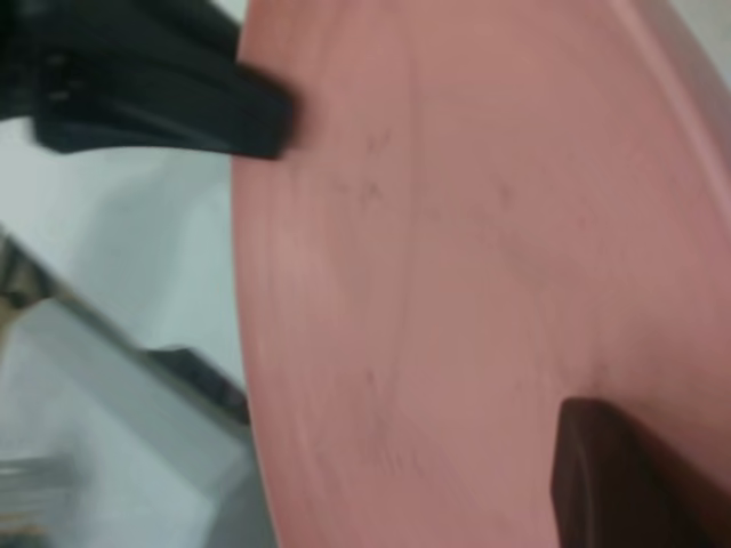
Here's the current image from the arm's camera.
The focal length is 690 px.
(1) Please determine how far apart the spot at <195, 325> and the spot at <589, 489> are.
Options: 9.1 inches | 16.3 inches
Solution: 16.3 inches
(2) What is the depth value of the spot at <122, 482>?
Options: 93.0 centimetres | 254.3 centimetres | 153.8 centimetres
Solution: 153.8 centimetres
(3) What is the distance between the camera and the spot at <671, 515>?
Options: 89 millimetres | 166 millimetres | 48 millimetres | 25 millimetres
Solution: 89 millimetres
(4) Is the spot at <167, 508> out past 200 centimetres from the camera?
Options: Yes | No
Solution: No
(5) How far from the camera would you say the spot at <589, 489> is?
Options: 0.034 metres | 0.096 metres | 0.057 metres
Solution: 0.096 metres
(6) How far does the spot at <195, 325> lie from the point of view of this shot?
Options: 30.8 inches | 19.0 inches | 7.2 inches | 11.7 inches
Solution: 19.0 inches
